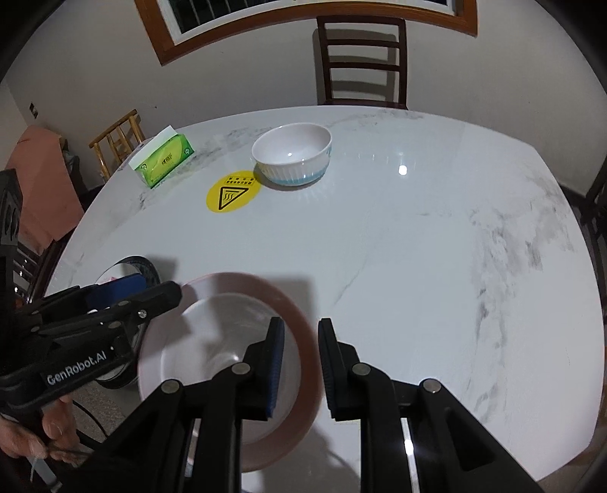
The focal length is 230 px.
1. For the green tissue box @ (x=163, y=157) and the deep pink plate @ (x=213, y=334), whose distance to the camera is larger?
The green tissue box
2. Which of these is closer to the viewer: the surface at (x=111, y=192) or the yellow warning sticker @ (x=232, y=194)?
The yellow warning sticker @ (x=232, y=194)
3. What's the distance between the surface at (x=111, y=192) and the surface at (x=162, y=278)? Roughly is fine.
~0.47 metres
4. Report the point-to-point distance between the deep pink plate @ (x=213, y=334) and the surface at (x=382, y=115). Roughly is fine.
~0.53 metres
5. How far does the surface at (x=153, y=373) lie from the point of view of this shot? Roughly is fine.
~0.14 metres
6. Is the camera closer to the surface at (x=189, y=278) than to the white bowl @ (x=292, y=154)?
Yes
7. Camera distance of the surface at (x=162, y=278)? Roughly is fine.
~0.29 metres
